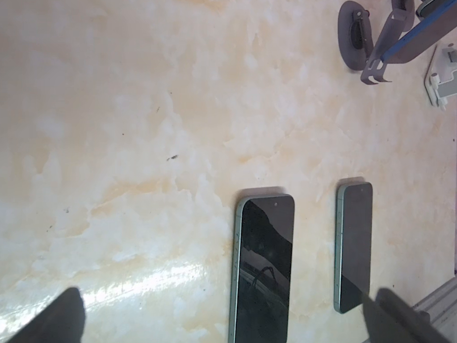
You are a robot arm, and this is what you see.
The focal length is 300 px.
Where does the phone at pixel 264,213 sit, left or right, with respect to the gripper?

Confirmed: right.

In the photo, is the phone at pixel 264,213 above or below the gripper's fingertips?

The phone at pixel 264,213 appears above the gripper's fingertips in the photo.

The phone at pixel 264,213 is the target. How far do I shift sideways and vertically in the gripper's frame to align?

Shift 40 mm right and 100 mm down.

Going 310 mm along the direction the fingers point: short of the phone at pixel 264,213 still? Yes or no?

No

